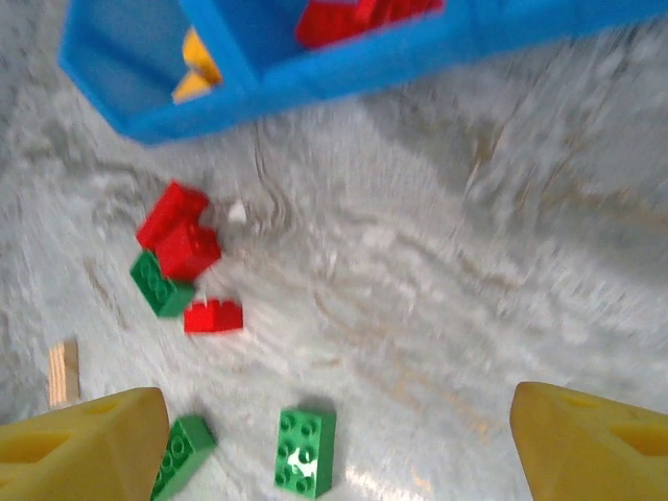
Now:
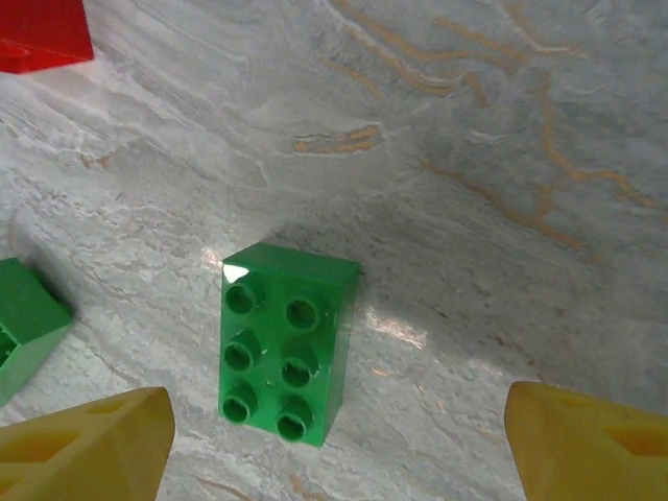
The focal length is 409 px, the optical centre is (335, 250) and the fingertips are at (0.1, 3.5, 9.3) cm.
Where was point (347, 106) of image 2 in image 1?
[329, 349]
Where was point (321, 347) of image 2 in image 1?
[314, 445]
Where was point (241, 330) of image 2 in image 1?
[284, 440]
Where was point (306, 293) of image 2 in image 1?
[307, 421]
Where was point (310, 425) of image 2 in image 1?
[309, 485]
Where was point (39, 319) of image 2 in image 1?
[202, 442]
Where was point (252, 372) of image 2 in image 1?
[287, 460]
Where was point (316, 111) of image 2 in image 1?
[319, 350]
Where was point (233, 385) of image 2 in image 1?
[279, 468]
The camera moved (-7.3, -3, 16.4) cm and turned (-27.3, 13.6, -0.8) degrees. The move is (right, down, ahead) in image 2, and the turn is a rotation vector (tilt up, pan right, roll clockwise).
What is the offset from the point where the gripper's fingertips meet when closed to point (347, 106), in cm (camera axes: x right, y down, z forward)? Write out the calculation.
Same point in image 1: (329, 349)
Lens distortion: small
With the camera's turn undone = (329, 349) rotated by (27.3, -13.6, 0.8) degrees = (228, 149)
Shift in x = 228 - 347 = -119 px
Pixels from centre = 228 - 335 = -107 px
Depth = (focal length * move right - pixels from centre * move ahead) / shift = (409 * (-7.3) - (-107) * 16.4) / (-119) = (-2985.7 - (-1754.8)) / (-119) = -1230.9 / (-119) = 10.3 cm
Right of the camera = (x - centre x) * depth / focal length = (347 - 335) * 10.3 / 409 = 0.3 cm
Down from the camera = (y - centre y) * depth / focal length = (106 - 250) * 10.3 / 409 = -3.6 cm
From the fingertips = (right, down, depth) - fingertips = (0.3, -3.6, 10.3) - (0.1, 3.5, 9.3) = (0.2, -7.1, 1.0) cm
Is that point where the fingertips would close? no
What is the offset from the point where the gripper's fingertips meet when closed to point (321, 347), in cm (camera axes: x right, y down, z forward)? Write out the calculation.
Same point in image 1: (314, 445)
Lens distortion: small
With the camera's turn undone = (314, 445) rotated by (27.3, -13.6, 0.8) degrees = (218, 239)
Shift in y = 239 - 347 = -108 px
Pixels from centre = 239 - 250 = -11 px
Depth = (focal length * move down - pixels from centre * move ahead) / shift = (409 * (-3) - (-11) * 16.4) / (-108) = (-1227 - (-180.4)) / (-108) = -1046.6 / (-108) = 9.7 cm
Right of the camera = (x - centre x) * depth / focal length = (321 - 335) * 9.7 / 409 = -0.3 cm
Down from the camera = (y - centre y) * depth / focal length = (347 - 250) * 9.7 / 409 = 2.3 cm
From the fingertips = (right, down, depth) - fingertips = (-0.3, 2.3, 9.7) - (0.1, 3.5, 9.3) = (-0.4, -1.2, 0.4) cm
Is that point where the fingertips would close? maybe
